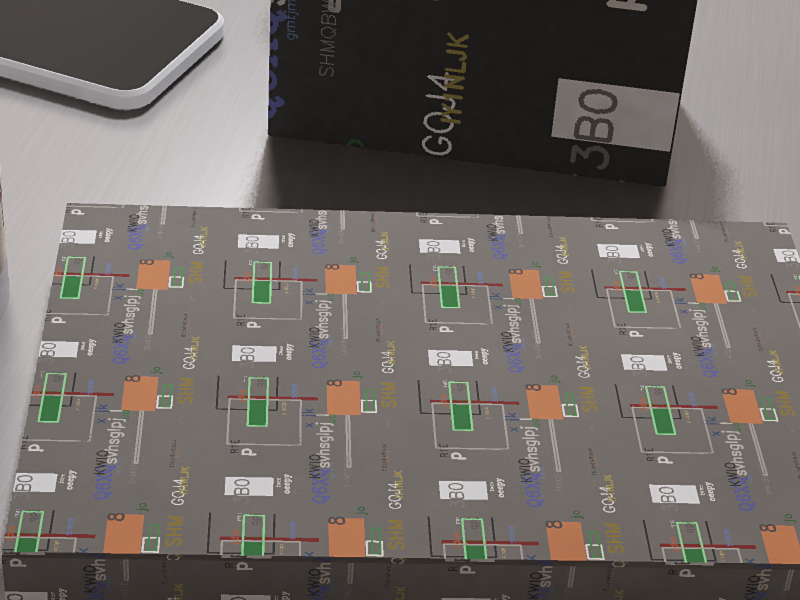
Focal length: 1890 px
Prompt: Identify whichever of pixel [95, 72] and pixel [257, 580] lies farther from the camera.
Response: pixel [95, 72]

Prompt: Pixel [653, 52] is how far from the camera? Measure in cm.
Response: ~61.2 cm

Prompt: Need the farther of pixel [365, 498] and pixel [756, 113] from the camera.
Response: pixel [756, 113]

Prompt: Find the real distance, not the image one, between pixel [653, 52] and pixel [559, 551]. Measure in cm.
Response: ~20.8 cm

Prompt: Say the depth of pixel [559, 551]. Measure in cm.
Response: ~46.7 cm

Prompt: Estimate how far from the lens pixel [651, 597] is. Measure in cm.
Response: ~47.2 cm

